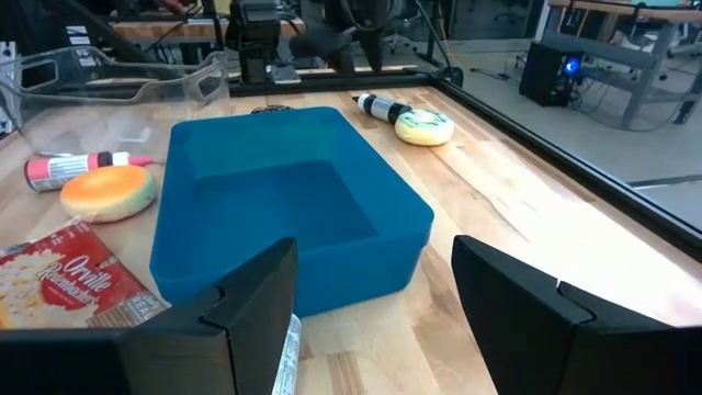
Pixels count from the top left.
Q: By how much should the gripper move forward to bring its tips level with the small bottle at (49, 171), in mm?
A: 264 millimetres
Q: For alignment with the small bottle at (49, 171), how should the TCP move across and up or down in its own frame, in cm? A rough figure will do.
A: left: 33 centimetres; down: 5 centimetres
